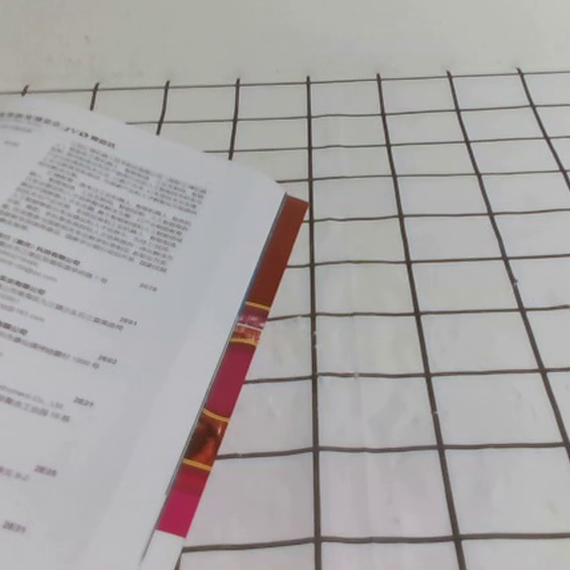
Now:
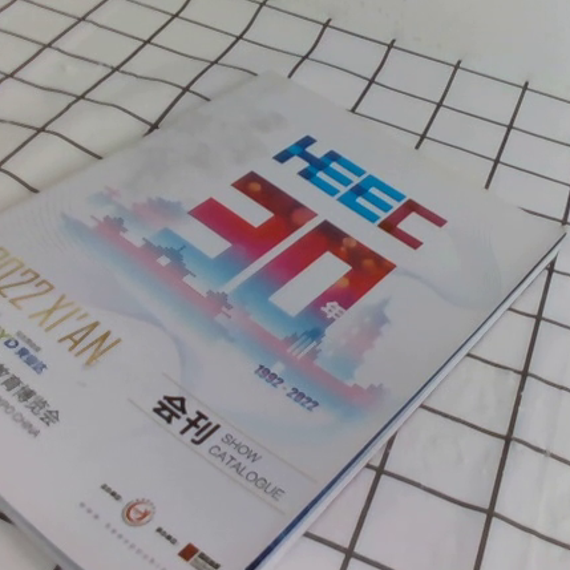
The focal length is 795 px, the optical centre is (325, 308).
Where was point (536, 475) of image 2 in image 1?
[351, 397]
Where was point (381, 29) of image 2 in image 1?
[79, 77]
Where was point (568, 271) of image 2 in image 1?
[327, 217]
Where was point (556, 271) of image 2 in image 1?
[316, 221]
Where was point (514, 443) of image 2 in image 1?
[321, 378]
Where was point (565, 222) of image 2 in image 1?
[311, 179]
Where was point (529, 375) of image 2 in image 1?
[317, 315]
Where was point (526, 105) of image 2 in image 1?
[244, 98]
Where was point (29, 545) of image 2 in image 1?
out of view
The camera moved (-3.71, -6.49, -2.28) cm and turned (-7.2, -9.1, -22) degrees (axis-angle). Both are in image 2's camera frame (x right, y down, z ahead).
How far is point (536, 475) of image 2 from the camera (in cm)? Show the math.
In image 1: (351, 397)
Lens distortion: small
Without the rotation = (351, 397) rotated by (7.2, 9.1, 22) degrees = (459, 327)
Disparity in y = 327 - 475 = -148 px
Pixels from centre = 327 - 308 = 19 px
Depth = (focal length * move down - pixels from centre * move ahead) / disparity = (795 * (-6.49) - 19 * (-2.28)) / (-148) = (-5159.55 - (-43.32)) / (-148) = -5116.23 / (-148) = 34.6 cm
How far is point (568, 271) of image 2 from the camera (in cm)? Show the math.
In image 1: (327, 217)
Lens distortion: small
Without the rotation = (327, 217) rotated by (7.2, 9.1, 22) degrees = (508, 146)
Disparity in y = 146 - 271 = -125 px
Pixels from centre = 146 - 308 = -162 px
Depth = (focal length * move down - pixels from centre * move ahead) / disparity = (795 * (-6.49) - (-162) * (-2.28)) / (-125) = (-5159.55 - 369.36) / (-125) = -5528.91 / (-125) = 44.2 cm
